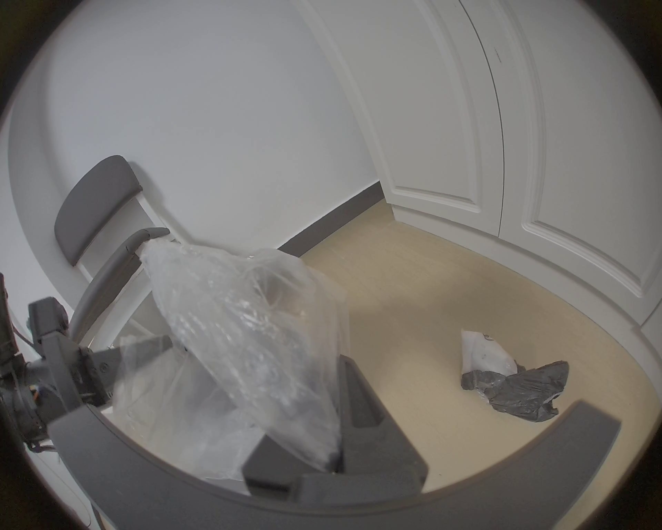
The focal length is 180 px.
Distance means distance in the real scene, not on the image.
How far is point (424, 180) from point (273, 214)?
54.8 cm

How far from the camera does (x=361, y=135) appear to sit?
67.0 cm

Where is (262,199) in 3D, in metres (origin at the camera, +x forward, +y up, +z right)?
(0.630, 0.253, -0.259)

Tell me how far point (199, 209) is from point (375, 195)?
0.776 metres

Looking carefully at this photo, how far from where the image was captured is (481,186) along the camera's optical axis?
27.6cm

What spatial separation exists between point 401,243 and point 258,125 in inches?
25.68

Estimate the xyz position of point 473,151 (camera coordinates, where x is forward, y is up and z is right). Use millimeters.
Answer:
(243, 217, 272)

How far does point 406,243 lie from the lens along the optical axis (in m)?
0.557

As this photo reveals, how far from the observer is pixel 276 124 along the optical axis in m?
0.523

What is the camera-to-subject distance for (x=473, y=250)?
40.8 centimetres

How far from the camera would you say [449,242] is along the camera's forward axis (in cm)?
47.5

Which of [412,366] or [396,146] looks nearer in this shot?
[412,366]

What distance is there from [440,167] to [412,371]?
44.3 centimetres

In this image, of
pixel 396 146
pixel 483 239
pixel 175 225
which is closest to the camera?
pixel 483 239

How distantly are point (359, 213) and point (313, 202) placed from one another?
0.802 feet

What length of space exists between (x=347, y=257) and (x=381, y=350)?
0.361 meters

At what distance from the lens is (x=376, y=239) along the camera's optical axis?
642mm

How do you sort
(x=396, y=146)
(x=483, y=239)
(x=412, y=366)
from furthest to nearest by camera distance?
(x=396, y=146) > (x=483, y=239) > (x=412, y=366)

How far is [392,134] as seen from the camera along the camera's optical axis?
0.385m

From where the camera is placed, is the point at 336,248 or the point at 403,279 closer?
the point at 403,279

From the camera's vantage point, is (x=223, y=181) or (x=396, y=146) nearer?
(x=396, y=146)

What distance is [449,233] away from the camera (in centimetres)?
45.8

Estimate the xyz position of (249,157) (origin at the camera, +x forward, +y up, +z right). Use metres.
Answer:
(0.540, 0.385, -0.290)
